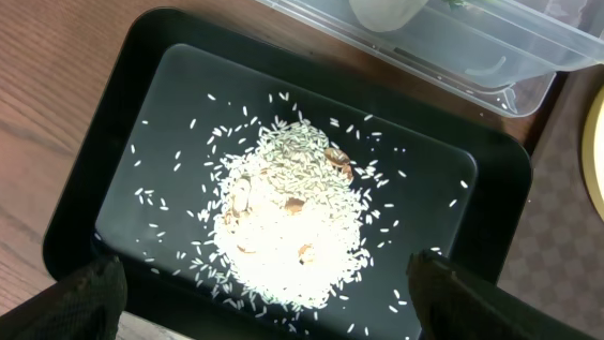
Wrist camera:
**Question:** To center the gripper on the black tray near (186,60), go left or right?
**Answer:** It's left for the black tray near (186,60).

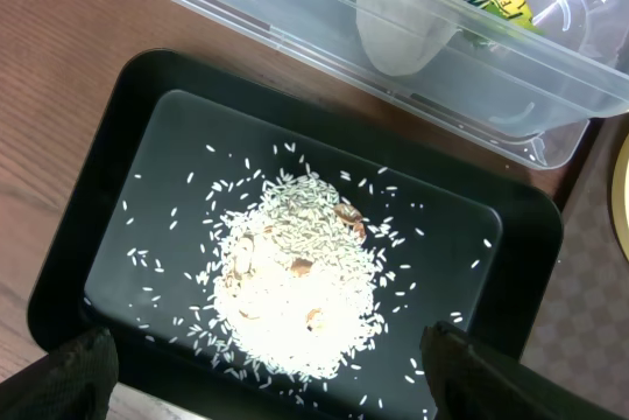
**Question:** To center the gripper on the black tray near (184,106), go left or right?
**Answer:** It's left for the black tray near (184,106).

